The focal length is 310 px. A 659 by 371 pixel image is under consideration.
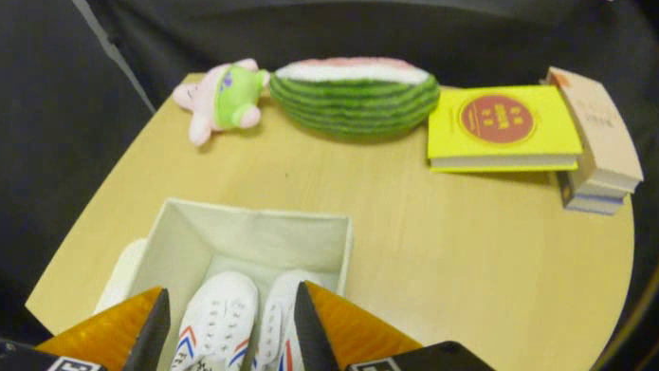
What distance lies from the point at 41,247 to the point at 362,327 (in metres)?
0.806

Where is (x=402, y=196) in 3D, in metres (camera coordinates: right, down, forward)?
(0.087, 0.015, 0.359)

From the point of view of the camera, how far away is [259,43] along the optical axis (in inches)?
20.62

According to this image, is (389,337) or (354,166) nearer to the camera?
(389,337)

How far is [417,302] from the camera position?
0.278 meters

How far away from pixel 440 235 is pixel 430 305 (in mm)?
85

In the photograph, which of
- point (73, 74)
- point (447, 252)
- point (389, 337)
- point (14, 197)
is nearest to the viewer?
point (389, 337)

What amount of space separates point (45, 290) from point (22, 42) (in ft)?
2.255

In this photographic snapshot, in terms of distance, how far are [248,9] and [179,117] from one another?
268 mm

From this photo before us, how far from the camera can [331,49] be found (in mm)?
508

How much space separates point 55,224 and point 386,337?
814 mm

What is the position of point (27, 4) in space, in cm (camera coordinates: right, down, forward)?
(-67.5, -53.3, 34.9)

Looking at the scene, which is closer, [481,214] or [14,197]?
[481,214]

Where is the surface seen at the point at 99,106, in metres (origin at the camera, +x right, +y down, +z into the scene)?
(-0.601, -0.250, 0.641)

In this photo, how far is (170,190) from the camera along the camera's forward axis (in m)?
0.373

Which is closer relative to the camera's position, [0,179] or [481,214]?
[481,214]

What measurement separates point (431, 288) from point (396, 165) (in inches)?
6.96

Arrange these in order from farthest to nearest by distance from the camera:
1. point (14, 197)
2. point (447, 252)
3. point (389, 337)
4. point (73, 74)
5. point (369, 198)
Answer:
1. point (73, 74)
2. point (14, 197)
3. point (369, 198)
4. point (447, 252)
5. point (389, 337)

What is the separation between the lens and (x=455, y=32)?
0.428 metres

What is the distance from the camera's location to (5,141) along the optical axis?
0.408 m

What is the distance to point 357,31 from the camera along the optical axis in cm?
47.3

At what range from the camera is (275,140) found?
1.413 feet

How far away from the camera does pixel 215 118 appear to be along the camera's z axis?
39.8cm
